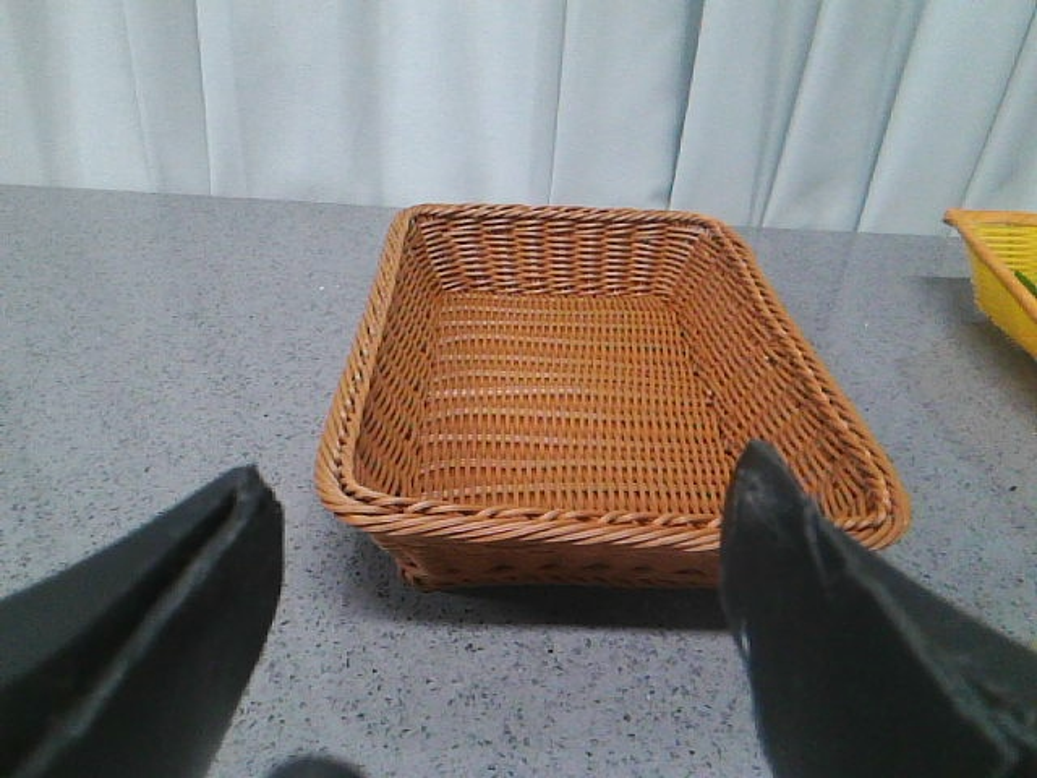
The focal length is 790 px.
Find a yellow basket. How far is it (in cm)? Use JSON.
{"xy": [998, 235], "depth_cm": 62.1}
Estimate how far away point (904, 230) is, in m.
0.786
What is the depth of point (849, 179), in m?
0.770
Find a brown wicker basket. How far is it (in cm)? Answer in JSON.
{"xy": [563, 373], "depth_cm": 49.5}
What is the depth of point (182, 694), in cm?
8.2
